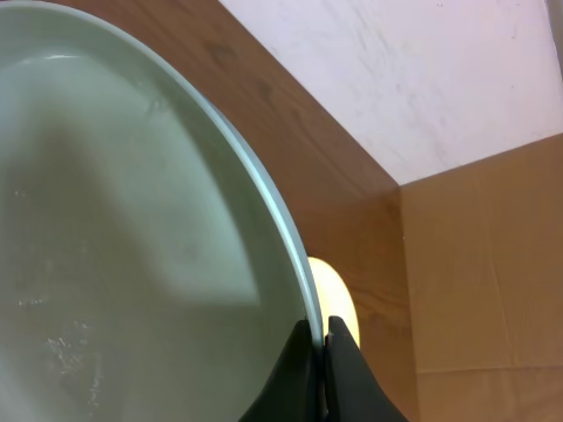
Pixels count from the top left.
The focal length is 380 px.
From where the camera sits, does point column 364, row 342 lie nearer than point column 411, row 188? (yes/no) yes
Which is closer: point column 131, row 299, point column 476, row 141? point column 131, row 299
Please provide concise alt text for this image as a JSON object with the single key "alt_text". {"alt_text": "Close view of a large pale green plate on a brown wooden surface, with black gripper fingers at its rim and a small pale yellow object behind it."}
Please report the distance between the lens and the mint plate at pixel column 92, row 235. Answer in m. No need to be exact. 0.13 m
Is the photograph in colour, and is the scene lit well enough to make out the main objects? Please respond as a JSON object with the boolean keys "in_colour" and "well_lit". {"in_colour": true, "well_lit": true}
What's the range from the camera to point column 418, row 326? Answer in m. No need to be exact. 0.73 m
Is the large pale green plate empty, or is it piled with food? Empty
